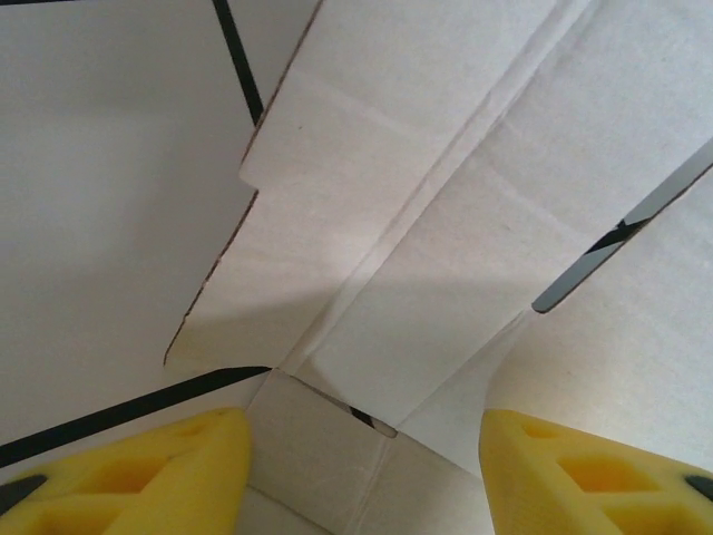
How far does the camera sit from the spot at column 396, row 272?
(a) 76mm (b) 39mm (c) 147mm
a
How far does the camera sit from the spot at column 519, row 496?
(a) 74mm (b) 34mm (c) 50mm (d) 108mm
a
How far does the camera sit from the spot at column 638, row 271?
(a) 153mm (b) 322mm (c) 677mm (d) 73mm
d
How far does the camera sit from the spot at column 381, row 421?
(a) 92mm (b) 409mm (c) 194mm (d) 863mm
a
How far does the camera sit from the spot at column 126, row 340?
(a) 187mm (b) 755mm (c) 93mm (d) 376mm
c
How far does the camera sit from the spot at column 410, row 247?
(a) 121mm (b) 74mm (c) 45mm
b
